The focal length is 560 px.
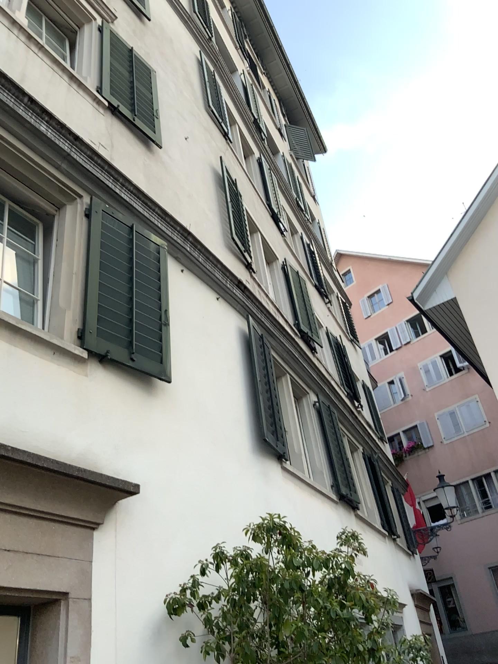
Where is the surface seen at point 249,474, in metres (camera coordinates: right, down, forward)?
(-0.01, 1.27, 4.91)

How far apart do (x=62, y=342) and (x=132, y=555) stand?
4.38 ft

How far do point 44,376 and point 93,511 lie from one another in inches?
31.7

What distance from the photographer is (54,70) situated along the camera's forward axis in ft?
15.0

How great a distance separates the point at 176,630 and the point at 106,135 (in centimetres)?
389

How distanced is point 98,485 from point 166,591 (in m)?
0.83

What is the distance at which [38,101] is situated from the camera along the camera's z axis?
4137mm

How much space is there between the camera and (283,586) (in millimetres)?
3057

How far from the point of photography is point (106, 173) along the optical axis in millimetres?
4395

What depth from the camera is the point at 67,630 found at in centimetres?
270

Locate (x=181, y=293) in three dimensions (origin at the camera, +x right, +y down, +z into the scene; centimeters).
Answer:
(-60, -33, 487)

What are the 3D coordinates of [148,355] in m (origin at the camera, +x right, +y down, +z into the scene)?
(-0.73, 0.18, 3.95)

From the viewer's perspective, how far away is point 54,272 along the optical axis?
3816mm

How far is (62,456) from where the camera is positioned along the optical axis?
3.04 m

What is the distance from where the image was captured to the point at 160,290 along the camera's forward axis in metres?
4.47

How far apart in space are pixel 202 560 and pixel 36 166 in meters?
2.95

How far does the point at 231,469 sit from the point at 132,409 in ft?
4.17

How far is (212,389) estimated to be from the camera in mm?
4785
